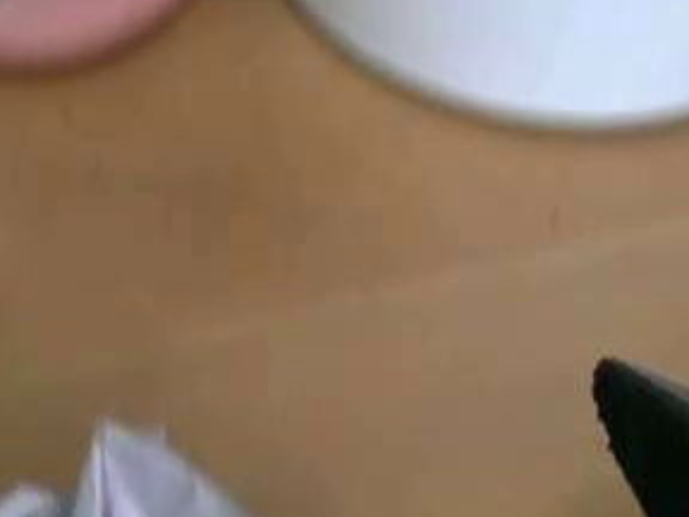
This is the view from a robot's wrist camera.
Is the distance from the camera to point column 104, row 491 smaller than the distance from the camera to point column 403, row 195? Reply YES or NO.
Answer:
YES
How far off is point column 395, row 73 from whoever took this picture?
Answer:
I'd say 43.5 cm.
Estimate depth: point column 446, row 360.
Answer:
34.5 cm or so.
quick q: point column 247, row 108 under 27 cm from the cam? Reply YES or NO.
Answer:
NO
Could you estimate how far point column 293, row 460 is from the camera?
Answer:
It's about 31.3 cm away.
